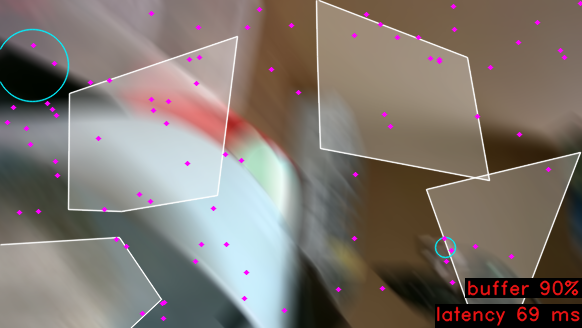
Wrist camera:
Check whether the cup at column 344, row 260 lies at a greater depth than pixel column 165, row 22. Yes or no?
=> Yes.
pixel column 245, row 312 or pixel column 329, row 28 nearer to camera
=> Pixel column 245, row 312.
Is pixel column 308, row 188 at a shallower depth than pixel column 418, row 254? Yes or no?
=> Yes.
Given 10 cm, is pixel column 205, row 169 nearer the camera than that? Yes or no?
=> Yes.
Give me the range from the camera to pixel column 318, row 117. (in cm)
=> ~63.2 cm.
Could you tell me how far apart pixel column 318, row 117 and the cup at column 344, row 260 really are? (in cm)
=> ~39.9 cm.
